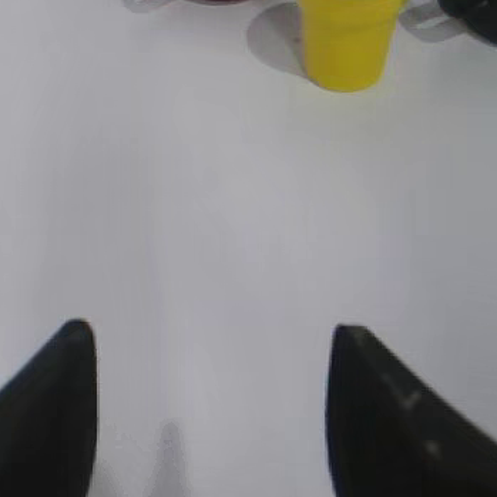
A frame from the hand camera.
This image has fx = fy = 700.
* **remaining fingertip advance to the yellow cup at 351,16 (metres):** 0.28
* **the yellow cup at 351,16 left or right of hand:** right
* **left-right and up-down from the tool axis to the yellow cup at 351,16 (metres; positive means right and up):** 0.08, 0.03
